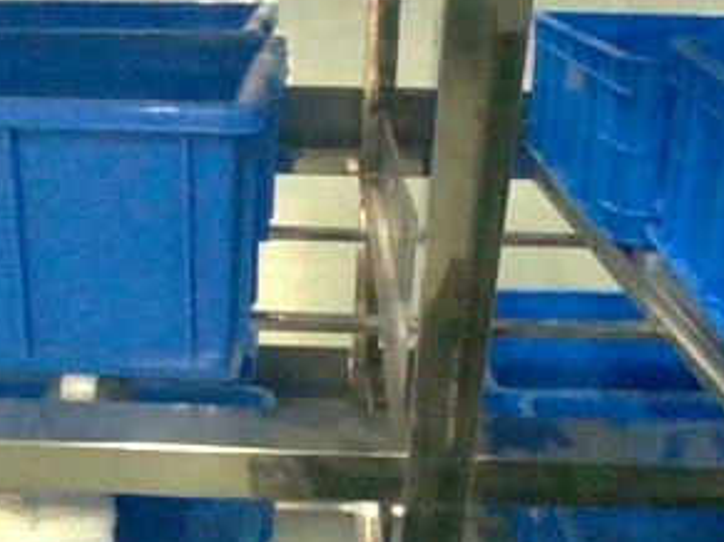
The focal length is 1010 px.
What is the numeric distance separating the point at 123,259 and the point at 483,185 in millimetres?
227

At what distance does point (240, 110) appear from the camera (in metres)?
0.549

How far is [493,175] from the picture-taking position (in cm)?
48.5

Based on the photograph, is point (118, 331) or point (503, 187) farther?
point (118, 331)

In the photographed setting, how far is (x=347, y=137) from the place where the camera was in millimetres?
1240

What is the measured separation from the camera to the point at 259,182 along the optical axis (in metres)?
0.652

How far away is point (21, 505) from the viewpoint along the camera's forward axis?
0.839 m

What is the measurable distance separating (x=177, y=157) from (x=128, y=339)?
0.398 ft

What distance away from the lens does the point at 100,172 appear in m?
0.569

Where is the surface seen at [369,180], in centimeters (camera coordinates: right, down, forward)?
(0.6, -9.6, 107.1)

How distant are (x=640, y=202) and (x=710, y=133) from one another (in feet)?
0.513

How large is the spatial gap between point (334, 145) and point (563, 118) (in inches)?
12.15

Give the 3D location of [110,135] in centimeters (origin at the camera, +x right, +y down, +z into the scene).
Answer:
(-14.2, -7.7, 56.0)

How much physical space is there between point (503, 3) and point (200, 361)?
0.291 meters

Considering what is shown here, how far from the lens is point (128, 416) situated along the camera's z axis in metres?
0.593

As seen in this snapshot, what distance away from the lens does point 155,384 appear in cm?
87.3

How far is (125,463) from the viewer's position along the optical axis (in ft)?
1.891

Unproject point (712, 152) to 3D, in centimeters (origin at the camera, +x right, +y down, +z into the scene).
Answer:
(24.4, -8.3, 71.9)
